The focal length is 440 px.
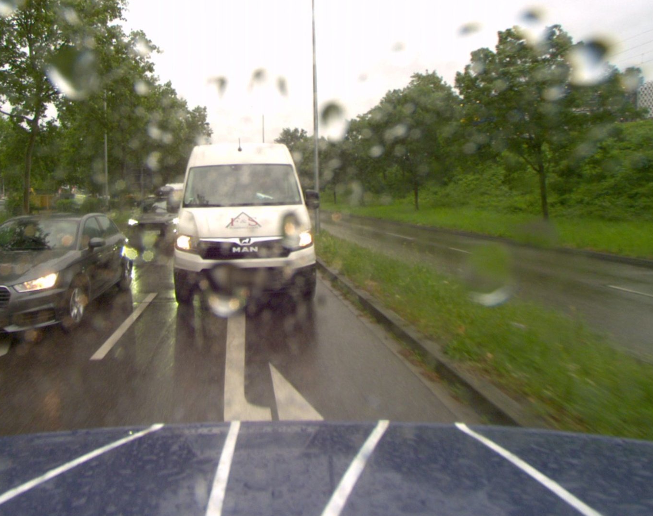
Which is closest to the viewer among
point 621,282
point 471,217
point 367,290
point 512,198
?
point 367,290

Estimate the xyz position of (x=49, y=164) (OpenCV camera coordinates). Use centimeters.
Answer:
(-1367, -450, 1899)

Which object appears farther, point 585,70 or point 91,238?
point 585,70

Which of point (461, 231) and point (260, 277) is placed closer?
point (260, 277)

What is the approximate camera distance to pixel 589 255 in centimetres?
1398

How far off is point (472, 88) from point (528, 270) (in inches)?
489

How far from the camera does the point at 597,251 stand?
46.5ft

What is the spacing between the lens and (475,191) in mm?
38490

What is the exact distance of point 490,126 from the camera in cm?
2159

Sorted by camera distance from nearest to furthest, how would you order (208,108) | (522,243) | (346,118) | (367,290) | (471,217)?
(367,290), (522,243), (471,217), (346,118), (208,108)

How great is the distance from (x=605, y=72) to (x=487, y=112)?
4627 mm

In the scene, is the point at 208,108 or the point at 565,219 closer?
the point at 565,219

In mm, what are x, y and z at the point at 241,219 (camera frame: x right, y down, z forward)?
(-1298, -558, 6292)

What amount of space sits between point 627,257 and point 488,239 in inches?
233

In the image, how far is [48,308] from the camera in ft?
14.4

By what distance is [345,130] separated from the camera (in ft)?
160

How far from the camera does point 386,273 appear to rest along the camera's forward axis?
748 cm

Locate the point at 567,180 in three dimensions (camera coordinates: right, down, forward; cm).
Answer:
(935, -326, 1988)

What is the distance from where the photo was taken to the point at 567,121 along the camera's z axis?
18.6m

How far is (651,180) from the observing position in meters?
24.6

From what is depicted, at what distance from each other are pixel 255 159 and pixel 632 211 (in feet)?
67.4

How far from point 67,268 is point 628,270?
43.0 feet

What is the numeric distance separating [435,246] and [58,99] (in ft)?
59.2
